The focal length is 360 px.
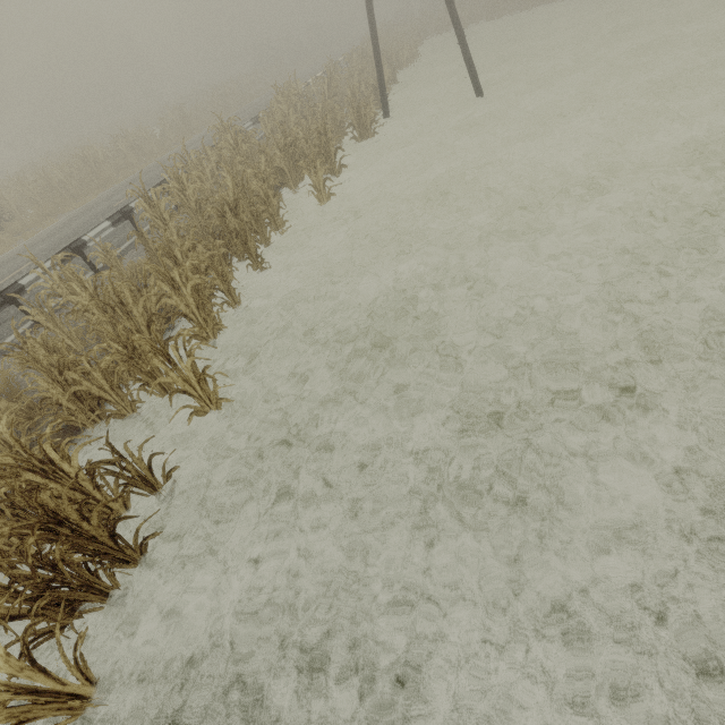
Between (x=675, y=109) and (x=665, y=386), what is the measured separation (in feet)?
32.7

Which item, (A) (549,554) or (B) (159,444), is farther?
(B) (159,444)

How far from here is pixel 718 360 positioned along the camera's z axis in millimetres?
4266

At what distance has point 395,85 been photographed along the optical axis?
20.6 metres

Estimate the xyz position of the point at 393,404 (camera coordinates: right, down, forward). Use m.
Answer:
(0.42, 0.58, 4.94)

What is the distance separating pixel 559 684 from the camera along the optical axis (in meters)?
2.71

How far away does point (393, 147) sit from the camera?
1331cm

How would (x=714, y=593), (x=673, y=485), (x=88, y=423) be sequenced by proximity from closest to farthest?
1. (x=714, y=593)
2. (x=673, y=485)
3. (x=88, y=423)

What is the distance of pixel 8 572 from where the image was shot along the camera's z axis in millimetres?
3027

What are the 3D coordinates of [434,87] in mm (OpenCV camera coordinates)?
(3956, -15109, 19938)

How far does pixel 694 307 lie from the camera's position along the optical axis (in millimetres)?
4895

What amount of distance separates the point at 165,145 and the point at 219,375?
25291 millimetres

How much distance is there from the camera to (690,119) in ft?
29.2

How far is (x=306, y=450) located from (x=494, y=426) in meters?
2.38

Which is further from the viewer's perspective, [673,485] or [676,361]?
[676,361]

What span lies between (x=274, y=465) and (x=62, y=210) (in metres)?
20.7

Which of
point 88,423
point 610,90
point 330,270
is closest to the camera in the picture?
point 88,423

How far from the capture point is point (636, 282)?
5492mm

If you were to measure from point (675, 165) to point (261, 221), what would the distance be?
9.11 m

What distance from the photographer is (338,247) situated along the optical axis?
8.65 meters

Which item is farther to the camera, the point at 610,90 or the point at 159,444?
the point at 610,90

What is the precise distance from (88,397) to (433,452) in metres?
4.80

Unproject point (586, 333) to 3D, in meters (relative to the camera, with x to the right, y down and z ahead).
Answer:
(3.10, -0.40, 5.03)
